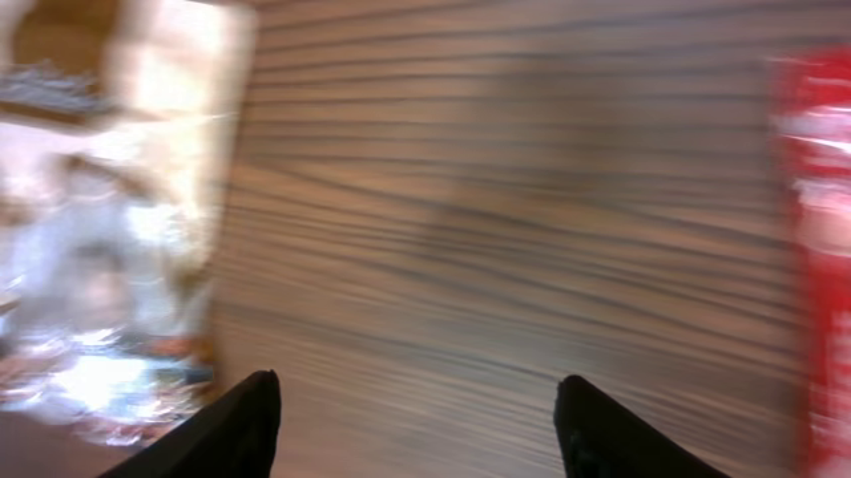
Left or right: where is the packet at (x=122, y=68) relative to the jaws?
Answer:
Left
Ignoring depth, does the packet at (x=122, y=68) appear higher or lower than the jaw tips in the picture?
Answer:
Higher
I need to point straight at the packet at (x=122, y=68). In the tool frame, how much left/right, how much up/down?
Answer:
12.3 cm left and 6.2 cm up
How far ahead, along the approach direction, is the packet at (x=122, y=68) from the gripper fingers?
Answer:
Approx. 11.5 cm
